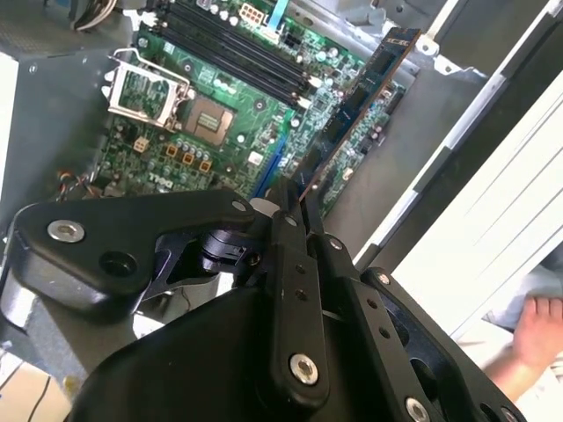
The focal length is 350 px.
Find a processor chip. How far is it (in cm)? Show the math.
Position in the image: (208, 122)
Edges: (190, 111), (227, 130)
Apparent span = √((227 - 190)² + (130 - 111)²) = 42 px
Real span ≈ 4.0 cm
Distance from the camera = focal length · real span / apparent span = 350 · 4.0 / 42 = 33.3 cm
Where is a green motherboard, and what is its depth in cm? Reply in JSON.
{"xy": [237, 138], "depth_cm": 35.2}
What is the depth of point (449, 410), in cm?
8.0
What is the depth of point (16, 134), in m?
0.216
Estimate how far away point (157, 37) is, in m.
0.309
